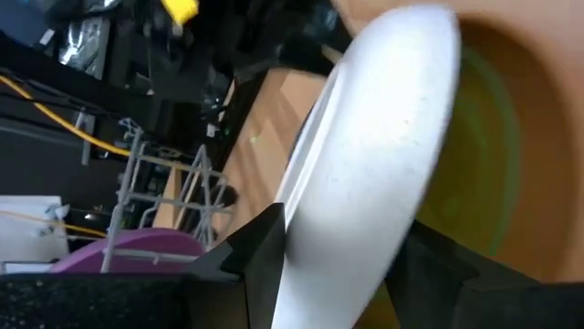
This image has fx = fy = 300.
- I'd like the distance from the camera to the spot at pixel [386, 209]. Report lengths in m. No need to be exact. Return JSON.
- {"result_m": 0.08}
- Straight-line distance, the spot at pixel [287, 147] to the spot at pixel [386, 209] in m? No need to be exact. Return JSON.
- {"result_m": 0.28}
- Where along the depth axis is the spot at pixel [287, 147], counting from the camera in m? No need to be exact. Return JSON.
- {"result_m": 0.36}
